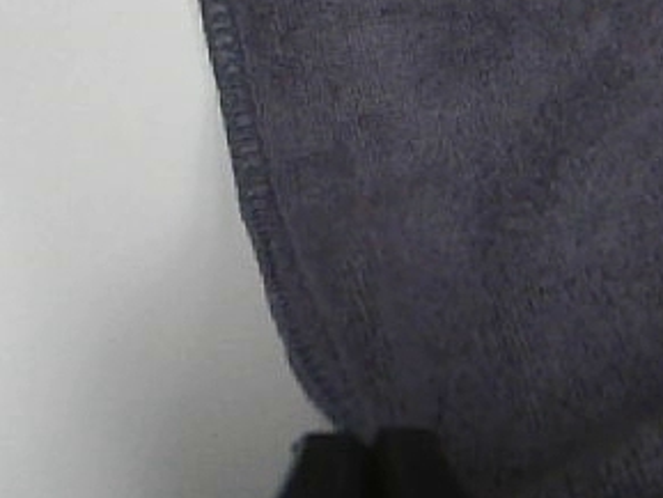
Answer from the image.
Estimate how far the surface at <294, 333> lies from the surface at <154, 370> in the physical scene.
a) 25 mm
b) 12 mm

a

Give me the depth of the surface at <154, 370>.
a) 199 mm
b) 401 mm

a

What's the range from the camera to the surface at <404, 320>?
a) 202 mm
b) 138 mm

a

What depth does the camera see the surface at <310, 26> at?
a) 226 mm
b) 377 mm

a

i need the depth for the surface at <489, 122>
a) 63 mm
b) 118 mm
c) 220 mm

c

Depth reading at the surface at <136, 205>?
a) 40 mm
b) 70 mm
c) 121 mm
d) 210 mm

d

